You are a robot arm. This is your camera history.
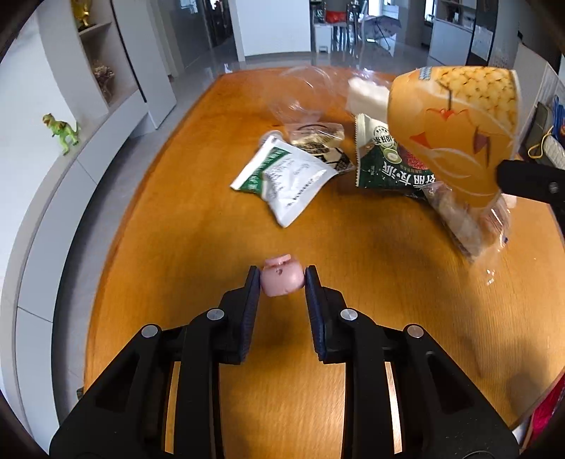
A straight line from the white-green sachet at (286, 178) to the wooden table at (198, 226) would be 0.10 m long.
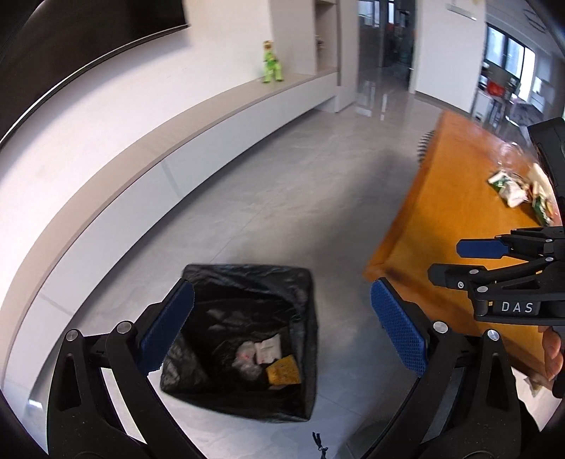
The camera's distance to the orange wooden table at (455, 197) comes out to 0.27 m.
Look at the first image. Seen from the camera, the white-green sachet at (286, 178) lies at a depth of 0.20 m.
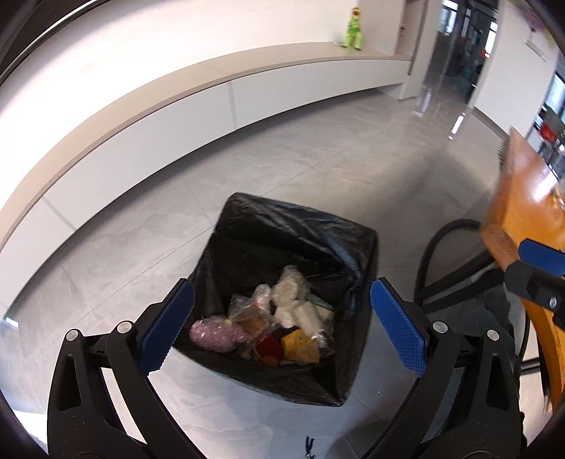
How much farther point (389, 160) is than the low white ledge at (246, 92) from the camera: 0.28 m.
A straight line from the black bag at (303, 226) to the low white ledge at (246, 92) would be 0.46 m long.
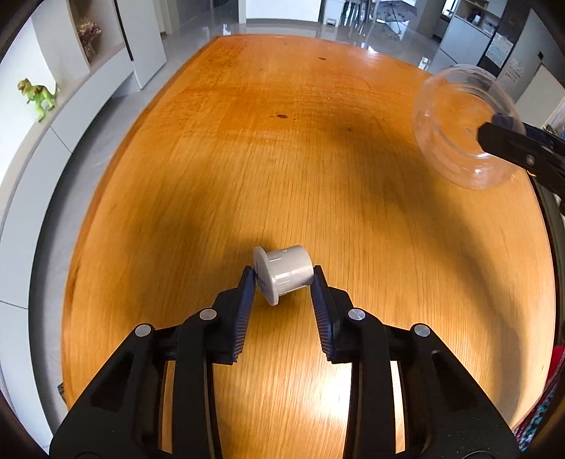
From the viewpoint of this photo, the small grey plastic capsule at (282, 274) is 0.11 m away.
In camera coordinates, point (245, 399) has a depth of 0.11 m.
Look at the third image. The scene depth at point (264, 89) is 0.60 m.
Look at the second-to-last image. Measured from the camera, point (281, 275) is 0.52 m away.
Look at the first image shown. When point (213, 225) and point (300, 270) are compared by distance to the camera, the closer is point (300, 270).
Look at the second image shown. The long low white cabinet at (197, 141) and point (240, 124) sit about 0.21 m from each other.
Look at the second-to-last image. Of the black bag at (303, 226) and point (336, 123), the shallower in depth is the black bag at (303, 226).
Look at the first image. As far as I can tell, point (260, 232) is 0.20 m from the camera.
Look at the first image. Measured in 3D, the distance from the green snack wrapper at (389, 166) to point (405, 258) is 0.09 m.
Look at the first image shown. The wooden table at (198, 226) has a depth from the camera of 0.21 m.
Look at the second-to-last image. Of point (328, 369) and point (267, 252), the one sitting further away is point (267, 252).
